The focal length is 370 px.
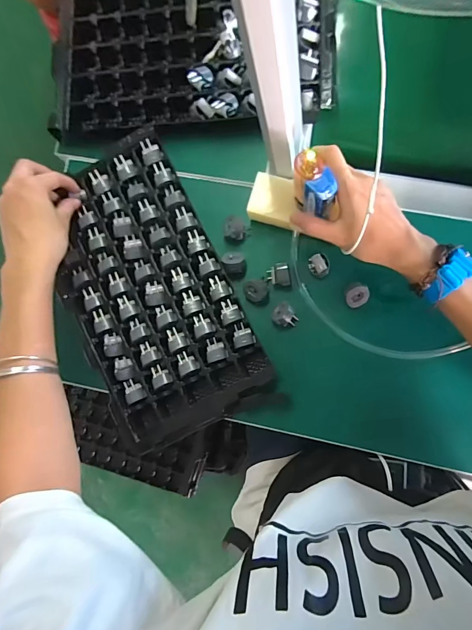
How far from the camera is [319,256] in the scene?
17.25 inches

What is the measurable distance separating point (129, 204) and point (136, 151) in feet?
0.22

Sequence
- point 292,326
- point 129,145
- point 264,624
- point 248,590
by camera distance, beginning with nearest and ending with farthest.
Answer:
point 264,624, point 248,590, point 292,326, point 129,145

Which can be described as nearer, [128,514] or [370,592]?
[370,592]

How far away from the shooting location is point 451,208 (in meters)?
0.46

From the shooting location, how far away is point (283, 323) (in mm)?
447

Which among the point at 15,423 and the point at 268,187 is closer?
the point at 15,423

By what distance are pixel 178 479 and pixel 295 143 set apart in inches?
24.64

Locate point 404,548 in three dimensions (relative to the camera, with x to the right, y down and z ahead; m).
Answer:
(0.124, 0.172, 0.240)

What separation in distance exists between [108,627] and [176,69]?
591 millimetres

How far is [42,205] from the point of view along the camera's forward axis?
0.44 m

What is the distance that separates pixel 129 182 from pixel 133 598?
0.45m

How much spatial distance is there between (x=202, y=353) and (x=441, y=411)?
0.29m

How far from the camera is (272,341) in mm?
452

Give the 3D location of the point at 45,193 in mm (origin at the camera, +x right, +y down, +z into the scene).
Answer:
(-203, -128, 449)

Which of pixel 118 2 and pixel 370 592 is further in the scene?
pixel 118 2

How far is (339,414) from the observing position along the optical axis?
17.13 inches

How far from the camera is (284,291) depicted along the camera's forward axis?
0.46 m

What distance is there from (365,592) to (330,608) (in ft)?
0.10

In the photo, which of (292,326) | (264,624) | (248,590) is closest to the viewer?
(264,624)

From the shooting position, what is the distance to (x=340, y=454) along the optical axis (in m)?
0.51

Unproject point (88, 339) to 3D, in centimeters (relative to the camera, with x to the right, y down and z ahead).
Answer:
(-17.8, 3.4, 48.0)

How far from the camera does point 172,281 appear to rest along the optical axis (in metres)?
0.48
